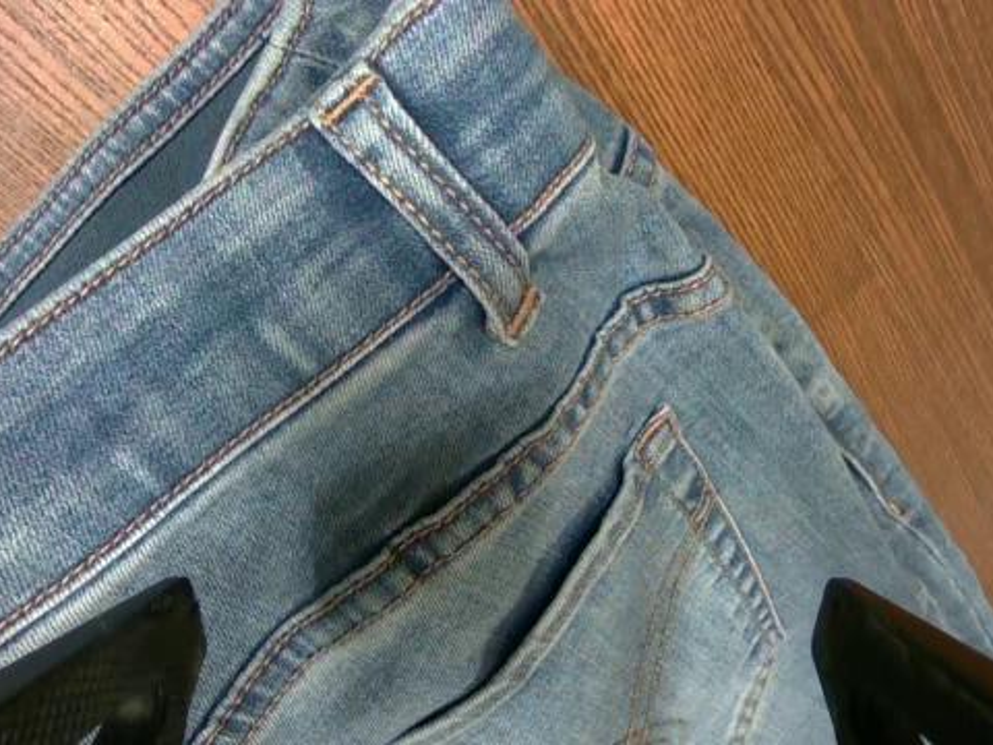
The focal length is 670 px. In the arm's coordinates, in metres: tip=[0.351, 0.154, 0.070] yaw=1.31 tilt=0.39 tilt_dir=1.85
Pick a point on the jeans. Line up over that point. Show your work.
Jeans: pixel (369, 365)
Where the gripper would land: (406, 431)
Error right in the image ≈ -0.009 m
Error up in the image ≈ 0.017 m
Image right, in the arm's axes = (cos(yaw), sin(yaw)) = (cos(1.31), sin(1.31)) = (0.258, 0.966)
Image up, in the arm's axes = (-sin(yaw), cos(yaw)) = (-0.966, 0.258)
Move = error right · image right + error up · image up = -0.009 · (0.258, 0.966) + 0.017 · (-0.966, 0.258) = (-0.019, -0.004) m
Target = tip + move = (0.351, 0.154) + (-0.019, -0.004) = (0.332, 0.150) m
Distance to move = √((-0.019)² + (-0.004)²) = 0.019 m
Lined up to begin with (within 0.02 m)? 0.019 < 0.02, so yes
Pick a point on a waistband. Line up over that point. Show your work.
Waistband: pixel (54, 431)
Where the gripper would land: (406, 431)
Error right in the image ≈ -0.075 m
Error up in the image ≈ 0.009 m
Image right, in the arm's axes = (cos(yaw), sin(yaw)) = (cos(1.31), sin(1.31)) = (0.258, 0.966)
Image up, in the arm's axes = (-sin(yaw), cos(yaw)) = (-0.966, 0.258)
Move = error right · image right + error up · image up = -0.075 · (0.258, 0.966) + 0.009 · (-0.966, 0.258) = (-0.028, -0.070) m
Target = tip + move = (0.351, 0.154) + (-0.028, -0.070) = (0.323, 0.084) m
Distance to move = √((-0.028)² + (-0.070)²) = 0.075 m
Lined up to begin with (within 0.02 m)? 0.075 ≥ 0.02, so no
